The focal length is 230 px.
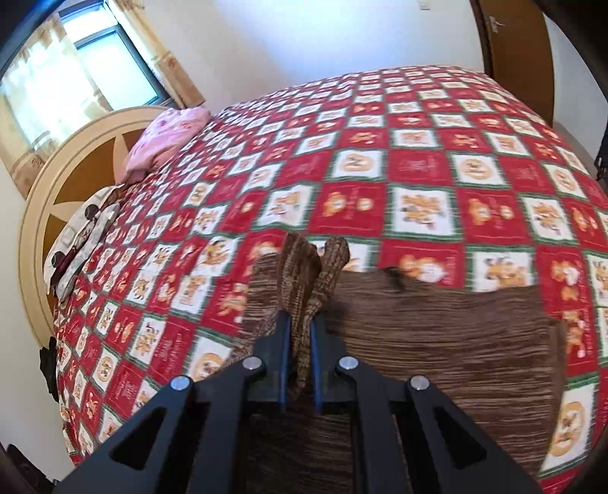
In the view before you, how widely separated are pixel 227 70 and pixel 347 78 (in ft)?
4.78

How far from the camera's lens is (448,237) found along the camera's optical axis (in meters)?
0.21

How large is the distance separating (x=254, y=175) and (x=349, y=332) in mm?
366

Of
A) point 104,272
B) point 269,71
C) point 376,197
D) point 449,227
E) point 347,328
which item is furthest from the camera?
point 269,71

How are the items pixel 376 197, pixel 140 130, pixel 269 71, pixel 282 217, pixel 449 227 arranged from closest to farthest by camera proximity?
pixel 449 227, pixel 376 197, pixel 282 217, pixel 140 130, pixel 269 71

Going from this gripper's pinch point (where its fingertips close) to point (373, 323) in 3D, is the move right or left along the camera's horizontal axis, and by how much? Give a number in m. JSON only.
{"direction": "right", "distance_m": 0.063}

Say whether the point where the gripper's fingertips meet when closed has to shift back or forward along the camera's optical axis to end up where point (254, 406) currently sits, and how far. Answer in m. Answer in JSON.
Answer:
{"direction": "back", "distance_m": 0.067}

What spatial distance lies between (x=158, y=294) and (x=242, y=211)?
20.3 cm

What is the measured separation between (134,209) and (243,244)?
67.6 centimetres

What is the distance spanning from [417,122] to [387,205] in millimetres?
263

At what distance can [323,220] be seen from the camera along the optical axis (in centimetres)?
29.1

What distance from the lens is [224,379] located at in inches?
2.65

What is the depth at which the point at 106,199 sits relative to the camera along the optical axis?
0.77 m

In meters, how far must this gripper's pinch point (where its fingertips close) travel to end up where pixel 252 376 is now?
0.06

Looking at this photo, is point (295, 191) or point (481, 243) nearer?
point (481, 243)

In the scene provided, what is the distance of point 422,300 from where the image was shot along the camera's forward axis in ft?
0.58

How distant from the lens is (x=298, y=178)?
0.36 metres

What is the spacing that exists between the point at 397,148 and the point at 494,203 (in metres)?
0.18

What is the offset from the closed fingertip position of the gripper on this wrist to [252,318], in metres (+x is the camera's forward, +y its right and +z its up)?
(0.107, -0.048, -0.024)

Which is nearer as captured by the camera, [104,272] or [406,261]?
[406,261]

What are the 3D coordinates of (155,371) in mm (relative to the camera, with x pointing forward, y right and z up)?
(249, -194, -152)

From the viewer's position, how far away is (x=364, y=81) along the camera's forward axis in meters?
0.68

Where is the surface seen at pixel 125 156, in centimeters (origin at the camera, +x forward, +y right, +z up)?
(105.3, -107.2, 64.5)

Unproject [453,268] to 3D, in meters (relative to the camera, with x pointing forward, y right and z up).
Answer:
(0.193, 0.154, -0.008)

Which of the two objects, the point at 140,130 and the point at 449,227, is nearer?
the point at 449,227

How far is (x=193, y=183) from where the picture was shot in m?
0.56

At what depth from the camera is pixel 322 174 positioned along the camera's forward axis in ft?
1.13
